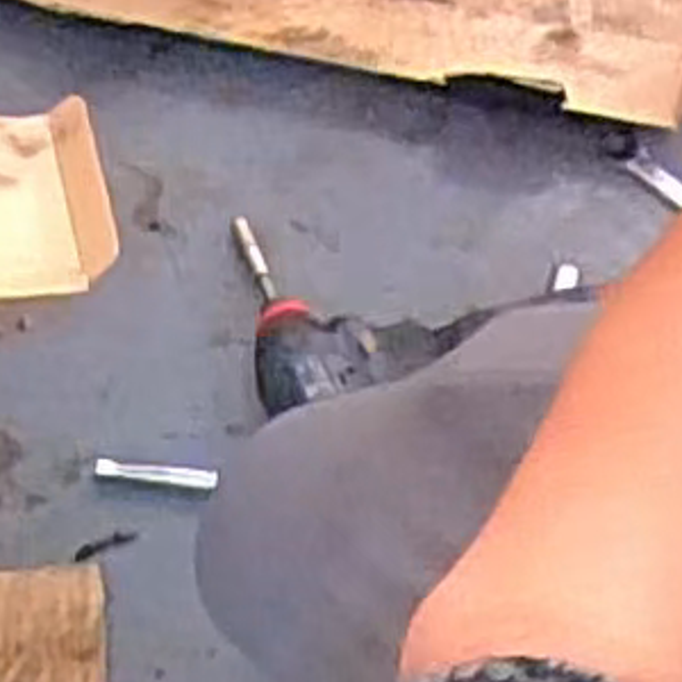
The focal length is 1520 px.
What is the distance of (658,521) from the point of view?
292 millimetres

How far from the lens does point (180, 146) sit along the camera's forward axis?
3.225 feet

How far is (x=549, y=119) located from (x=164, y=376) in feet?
0.95

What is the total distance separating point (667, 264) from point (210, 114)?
67.3 centimetres

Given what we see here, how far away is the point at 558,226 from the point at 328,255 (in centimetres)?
14.3

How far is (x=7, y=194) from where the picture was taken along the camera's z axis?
2.399 ft

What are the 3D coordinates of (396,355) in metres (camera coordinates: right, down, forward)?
(0.030, 0.008, 0.837)

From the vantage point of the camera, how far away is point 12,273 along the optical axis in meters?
0.70

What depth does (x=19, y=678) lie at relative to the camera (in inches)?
30.78

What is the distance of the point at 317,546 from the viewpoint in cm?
61.0

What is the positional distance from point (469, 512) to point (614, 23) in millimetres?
570

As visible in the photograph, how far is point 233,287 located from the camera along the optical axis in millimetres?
924

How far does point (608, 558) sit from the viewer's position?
284 mm

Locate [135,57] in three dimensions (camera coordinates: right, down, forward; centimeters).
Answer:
(-13.9, -19.1, 101.0)

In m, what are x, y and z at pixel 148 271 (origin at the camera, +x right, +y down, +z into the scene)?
(-0.119, -0.043, 0.936)

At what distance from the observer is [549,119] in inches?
37.58

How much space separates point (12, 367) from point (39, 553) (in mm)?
129
